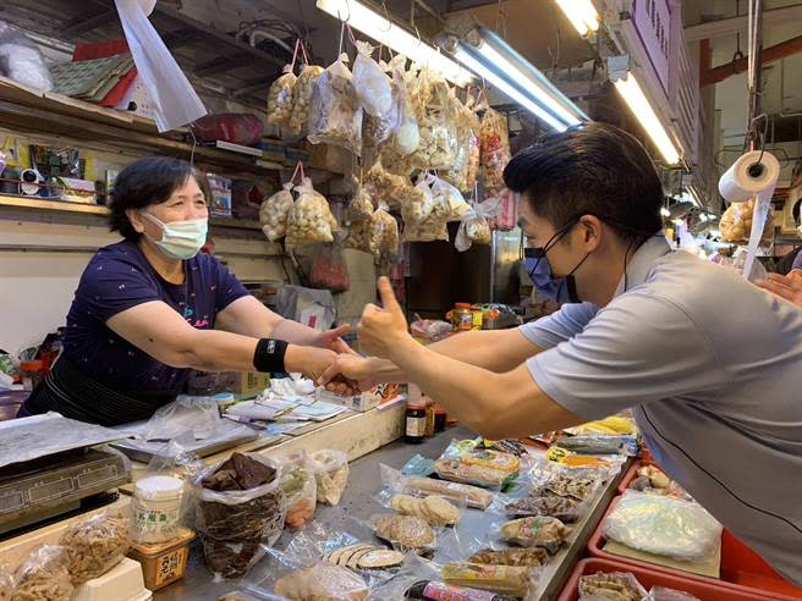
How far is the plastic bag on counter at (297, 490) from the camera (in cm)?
171.0
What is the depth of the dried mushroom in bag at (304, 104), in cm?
277.1
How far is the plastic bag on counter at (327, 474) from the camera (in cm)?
189.3
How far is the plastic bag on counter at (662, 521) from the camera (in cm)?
186.8
